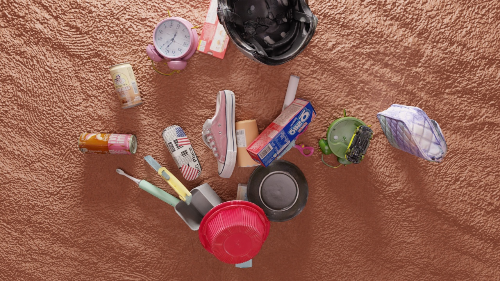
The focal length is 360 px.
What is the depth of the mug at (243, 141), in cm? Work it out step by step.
Opposite edges: (246, 119), (248, 167)
Physical span: about 13.1 cm
Span in the image = sqrt((248 - 246)^2 + (167 - 119)^2) = 48 px
Depth = focal length * physical span / span in the image = 360 * 13.1 / 48 = 98.2 cm
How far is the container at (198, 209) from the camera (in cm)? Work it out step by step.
Opposite edges: (183, 220), (214, 191)
Physical span: about 12.0 cm
Span in the image = sqrt((214 - 183)^2 + (220 - 191)^2) = 42 px
Depth = focal length * physical span / span in the image = 360 * 12.0 / 42 = 102.9 cm
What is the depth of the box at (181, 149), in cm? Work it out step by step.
Opposite edges: (169, 126), (196, 178)
Physical span: about 16.3 cm
Span in the image = sqrt((196 - 169)^2 + (178 - 126)^2) = 59 px
Depth = focal length * physical span / span in the image = 360 * 16.3 / 59 = 99.5 cm
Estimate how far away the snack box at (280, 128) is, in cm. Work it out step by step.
Opposite edges: (253, 160), (311, 103)
Physical span: about 21.4 cm
Span in the image = sqrt((311 - 253)^2 + (160 - 103)^2) = 81 px
Depth = focal length * physical span / span in the image = 360 * 21.4 / 81 = 95.1 cm
